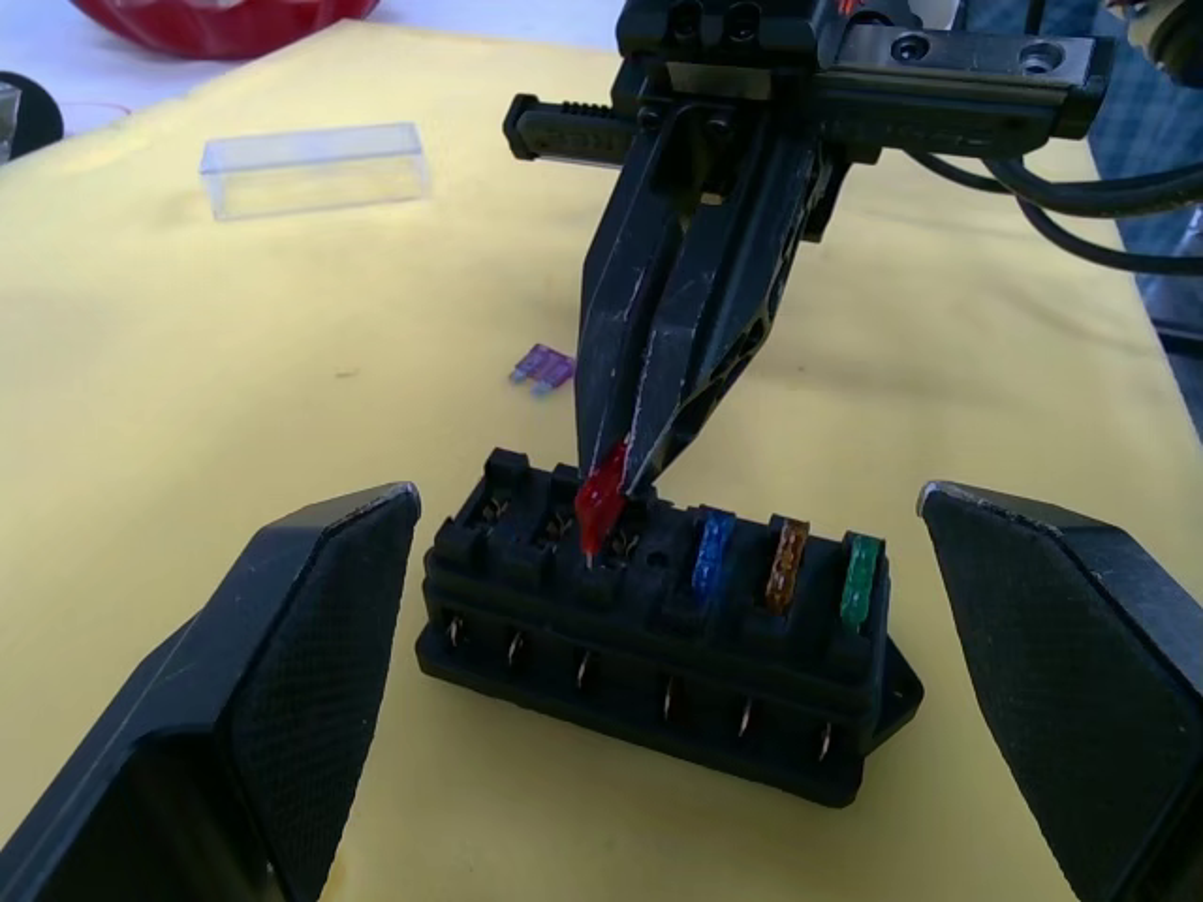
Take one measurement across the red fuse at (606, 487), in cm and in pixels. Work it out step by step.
Physical size ≈ 2.0 cm
Edge pixels: (581, 539), (629, 443)
Size in the image = sqrt((629 - 581)^2 + (539 - 443)^2) = 107 px
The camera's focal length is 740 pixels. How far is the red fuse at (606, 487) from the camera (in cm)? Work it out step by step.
Depth = focal length * physical size / size in the image = 740 * 2.0 / 107 = 13.8 cm
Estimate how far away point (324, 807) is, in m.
0.071
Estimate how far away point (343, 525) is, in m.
0.081
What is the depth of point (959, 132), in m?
0.134
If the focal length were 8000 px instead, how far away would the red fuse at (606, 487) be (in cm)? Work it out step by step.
Depth = focal length * physical size / size in the image = 8000 * 2.0 / 107 = 149.5 cm
